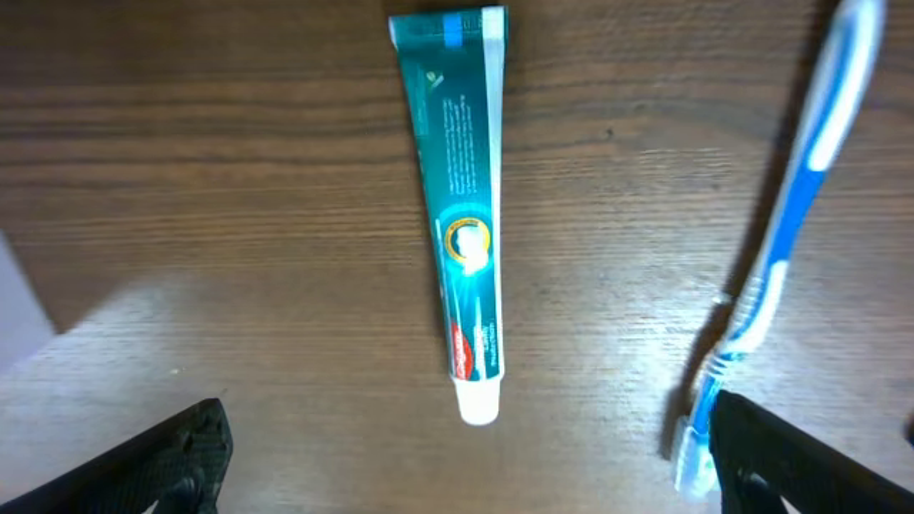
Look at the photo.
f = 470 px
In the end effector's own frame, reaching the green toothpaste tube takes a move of 2 mm to the left, 71 mm up and 80 mm forward.
